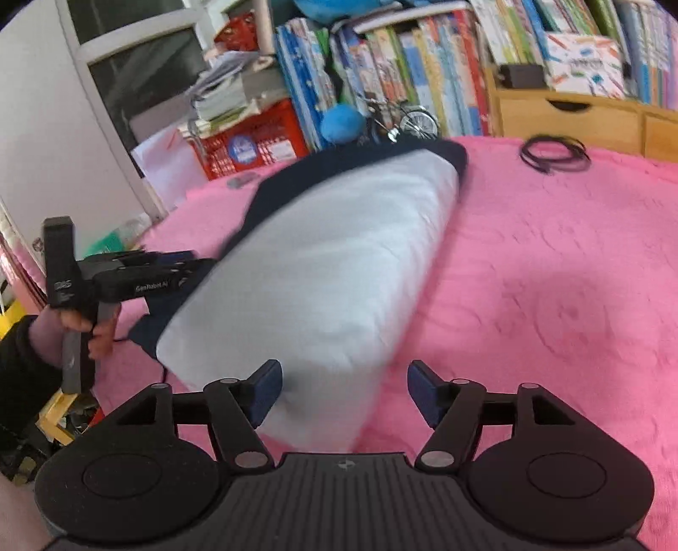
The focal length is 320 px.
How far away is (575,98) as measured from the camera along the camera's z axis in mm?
297

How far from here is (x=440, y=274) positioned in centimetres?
24.7

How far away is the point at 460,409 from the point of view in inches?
3.05

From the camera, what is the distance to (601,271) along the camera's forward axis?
0.19 m

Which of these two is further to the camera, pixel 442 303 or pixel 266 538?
pixel 442 303

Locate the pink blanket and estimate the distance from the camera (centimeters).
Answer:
[551, 297], 19.4 centimeters

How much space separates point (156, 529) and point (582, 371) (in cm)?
20.7

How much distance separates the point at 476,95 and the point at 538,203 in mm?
252

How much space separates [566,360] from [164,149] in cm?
89.2

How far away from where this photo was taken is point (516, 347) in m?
0.18

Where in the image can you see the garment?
[322,271]

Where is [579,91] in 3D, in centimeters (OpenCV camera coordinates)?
(33.3, -29.0, 28.7)

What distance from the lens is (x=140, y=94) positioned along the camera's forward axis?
0.58 meters

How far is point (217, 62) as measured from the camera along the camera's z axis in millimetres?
454

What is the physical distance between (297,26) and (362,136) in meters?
0.25

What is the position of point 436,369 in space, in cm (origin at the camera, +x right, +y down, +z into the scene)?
(5.6, 4.5, 18.6)

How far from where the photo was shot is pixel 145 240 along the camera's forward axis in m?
0.61

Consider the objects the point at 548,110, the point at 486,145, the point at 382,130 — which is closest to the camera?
the point at 548,110
